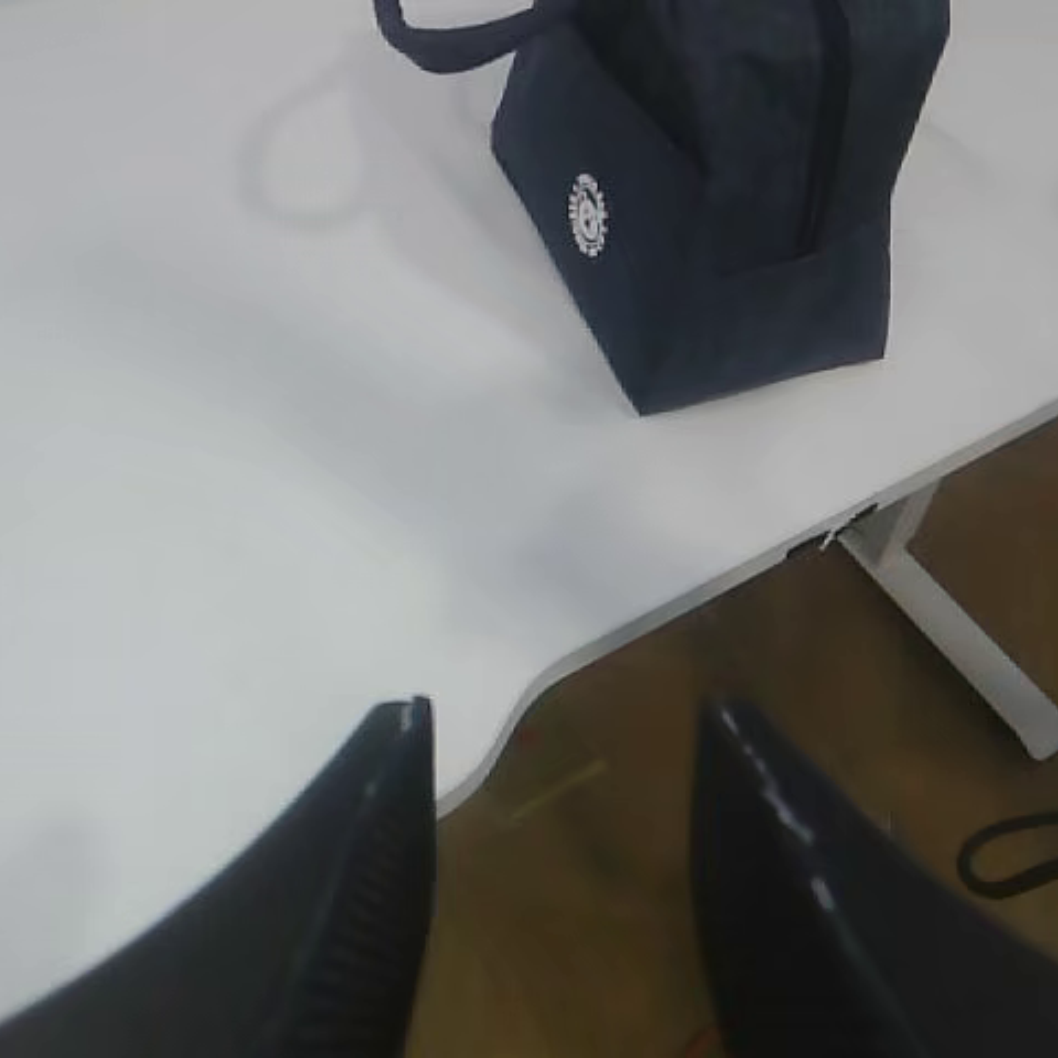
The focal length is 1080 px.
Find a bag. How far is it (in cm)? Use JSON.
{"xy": [699, 153], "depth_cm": 40.6}
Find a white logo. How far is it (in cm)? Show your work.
Location: (585, 199)
Edges: (588, 175), (588, 256)
Size in pixels = 256 - 175 = 81 px
Actual size ≈ 3.7 cm
Distance = focal length * actual size / size in pixels = 1080 * 3.7 / 81 = 49.3 cm
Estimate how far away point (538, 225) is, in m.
0.568
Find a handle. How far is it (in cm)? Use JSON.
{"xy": [463, 49], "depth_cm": 49.8}
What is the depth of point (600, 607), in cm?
43.7
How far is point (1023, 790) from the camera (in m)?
1.196
